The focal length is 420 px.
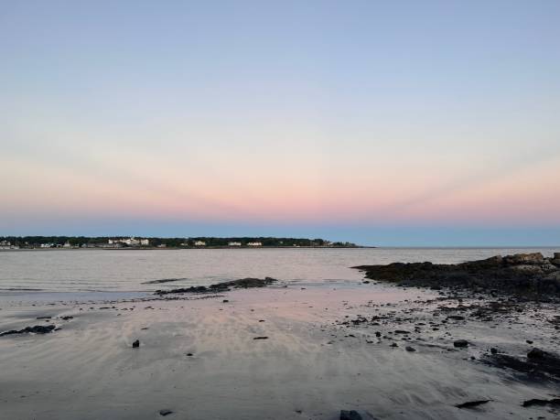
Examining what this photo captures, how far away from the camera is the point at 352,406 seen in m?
8.09

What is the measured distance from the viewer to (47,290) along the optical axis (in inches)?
1335

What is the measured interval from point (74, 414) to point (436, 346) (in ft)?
33.2

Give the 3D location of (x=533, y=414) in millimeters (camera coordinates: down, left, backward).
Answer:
(3688, -4553, -7633)

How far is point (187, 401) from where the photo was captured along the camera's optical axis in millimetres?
8398

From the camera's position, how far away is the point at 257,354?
12.3 meters

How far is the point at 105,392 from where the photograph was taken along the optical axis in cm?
895

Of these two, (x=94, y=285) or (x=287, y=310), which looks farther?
(x=94, y=285)

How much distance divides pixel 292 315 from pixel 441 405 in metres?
12.3

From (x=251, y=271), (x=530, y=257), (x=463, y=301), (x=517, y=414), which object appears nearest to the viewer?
(x=517, y=414)

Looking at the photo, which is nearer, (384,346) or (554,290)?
(384,346)

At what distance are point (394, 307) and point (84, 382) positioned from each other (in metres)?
16.8

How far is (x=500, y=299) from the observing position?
2531 cm

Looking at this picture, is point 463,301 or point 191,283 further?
point 191,283

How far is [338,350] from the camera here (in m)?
12.6

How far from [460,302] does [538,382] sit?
15.6 metres

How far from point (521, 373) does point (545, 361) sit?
144 cm

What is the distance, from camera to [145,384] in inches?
373

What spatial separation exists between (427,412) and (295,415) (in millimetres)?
2484

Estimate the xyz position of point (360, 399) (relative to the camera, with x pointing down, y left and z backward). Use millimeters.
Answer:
(3806, -1627, -8523)

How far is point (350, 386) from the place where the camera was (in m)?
9.34

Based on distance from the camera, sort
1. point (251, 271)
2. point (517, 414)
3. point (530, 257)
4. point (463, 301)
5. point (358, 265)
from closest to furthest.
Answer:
point (517, 414), point (463, 301), point (530, 257), point (251, 271), point (358, 265)

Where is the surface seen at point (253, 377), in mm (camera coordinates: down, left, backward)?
(3972, 619, -10062)
